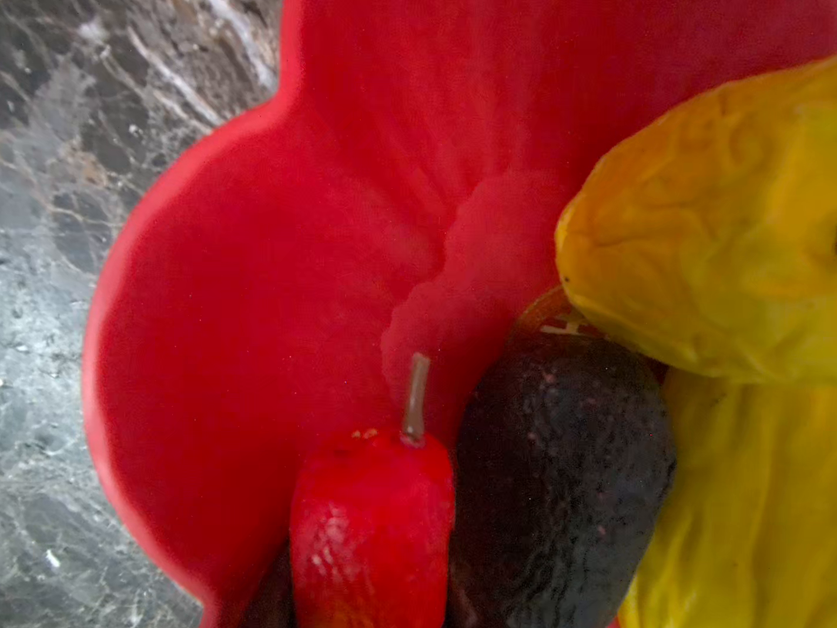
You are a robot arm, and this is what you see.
Suppose the image is a map with north at the top. Is the dark oval fruit at column 564, row 480 north of the round yellow fruit at column 754, row 236?
no
After swapping the long yellow fruit at column 784, row 511 with the red-orange fruit at column 372, row 511, is the red-orange fruit at column 372, row 511 on the right or left side of the long yellow fruit at column 784, row 511, as seen by the camera?
right
In the picture, if the red-orange fruit at column 372, row 511 slid a little to the left, would the sideways gap between the red-orange fruit at column 372, row 511 and the dark oval fruit at column 564, row 480 widen?
yes
Counting the long yellow fruit at column 784, row 511 and the dark oval fruit at column 564, row 480, how many lie further left in the image than the dark oval fruit at column 564, row 480: one or none?
none
